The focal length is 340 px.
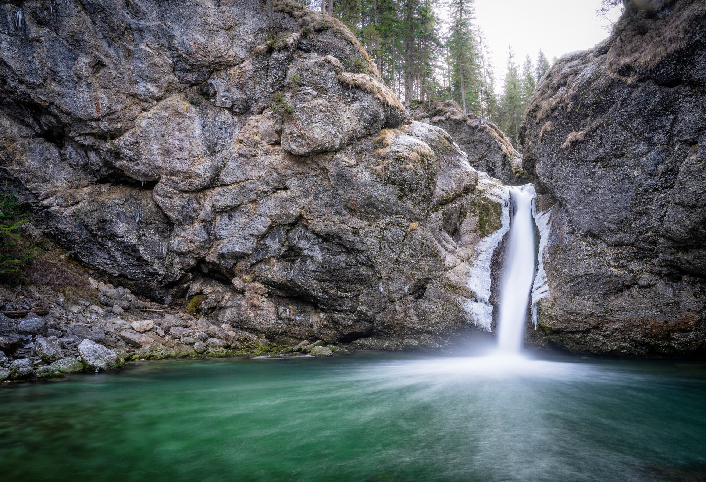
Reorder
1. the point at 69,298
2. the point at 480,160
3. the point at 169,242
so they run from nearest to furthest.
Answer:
the point at 69,298 → the point at 169,242 → the point at 480,160

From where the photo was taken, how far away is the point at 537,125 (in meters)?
13.6

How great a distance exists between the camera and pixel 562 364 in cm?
1030

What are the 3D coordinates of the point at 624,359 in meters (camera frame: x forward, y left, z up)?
(10.48, -8.35, -3.66)

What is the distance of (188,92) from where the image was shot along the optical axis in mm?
14398

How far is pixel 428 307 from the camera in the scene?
1261 centimetres

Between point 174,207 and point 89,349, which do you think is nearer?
point 89,349

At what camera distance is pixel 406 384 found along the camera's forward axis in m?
8.69

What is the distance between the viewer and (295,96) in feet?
42.3

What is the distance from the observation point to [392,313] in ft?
42.9

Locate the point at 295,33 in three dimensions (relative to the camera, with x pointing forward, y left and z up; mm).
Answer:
(14367, 2443, 8741)

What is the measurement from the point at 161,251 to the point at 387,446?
13104mm

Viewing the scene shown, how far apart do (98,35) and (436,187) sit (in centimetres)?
1450

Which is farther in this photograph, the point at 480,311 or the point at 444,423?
the point at 480,311

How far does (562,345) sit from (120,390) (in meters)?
12.6

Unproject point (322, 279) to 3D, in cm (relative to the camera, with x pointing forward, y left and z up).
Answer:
(1338, 121, -151)

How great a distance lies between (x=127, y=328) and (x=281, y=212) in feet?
22.5

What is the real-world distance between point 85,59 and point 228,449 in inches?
609

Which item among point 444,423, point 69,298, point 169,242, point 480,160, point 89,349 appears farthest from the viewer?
point 480,160

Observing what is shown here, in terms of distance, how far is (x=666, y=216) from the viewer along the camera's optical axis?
31.9ft

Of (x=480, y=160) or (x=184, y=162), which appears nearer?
(x=184, y=162)

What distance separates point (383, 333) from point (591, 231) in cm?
807

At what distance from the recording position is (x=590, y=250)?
10812 mm
